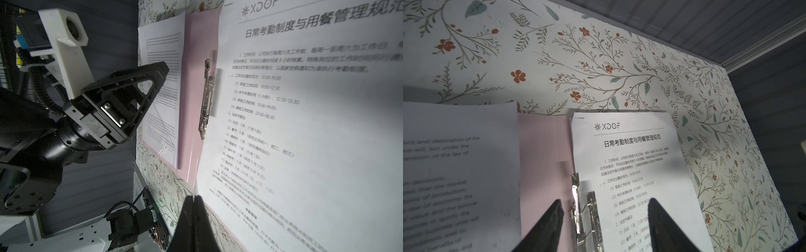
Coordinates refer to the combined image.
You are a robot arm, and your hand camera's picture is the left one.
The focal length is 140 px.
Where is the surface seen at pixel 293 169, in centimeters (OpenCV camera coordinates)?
(10.0, 4.4, 14.3)

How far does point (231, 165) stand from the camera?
7.95 inches

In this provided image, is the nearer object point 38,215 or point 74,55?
point 74,55

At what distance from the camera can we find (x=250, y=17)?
163 millimetres

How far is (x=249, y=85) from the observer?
0.567ft

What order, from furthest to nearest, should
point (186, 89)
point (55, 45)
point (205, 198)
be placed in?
point (186, 89) > point (205, 198) > point (55, 45)

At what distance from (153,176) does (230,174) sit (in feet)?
1.220

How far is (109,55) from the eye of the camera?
542 mm

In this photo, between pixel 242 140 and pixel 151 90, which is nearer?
pixel 151 90

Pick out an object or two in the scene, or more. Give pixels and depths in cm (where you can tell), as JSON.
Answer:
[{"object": "metal clip bar", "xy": [207, 98], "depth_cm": 21.2}, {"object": "header logo", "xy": [259, 8]}]

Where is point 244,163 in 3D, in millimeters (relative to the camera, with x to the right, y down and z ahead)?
(66, 51, 187)

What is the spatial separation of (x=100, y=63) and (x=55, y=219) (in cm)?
64.2

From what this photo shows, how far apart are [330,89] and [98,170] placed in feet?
2.608

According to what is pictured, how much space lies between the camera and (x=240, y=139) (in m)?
0.187

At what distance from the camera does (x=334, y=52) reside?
115 millimetres

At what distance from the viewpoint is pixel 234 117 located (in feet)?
0.631

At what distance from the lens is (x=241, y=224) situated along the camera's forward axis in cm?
19.7

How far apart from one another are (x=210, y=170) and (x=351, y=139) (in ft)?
0.561
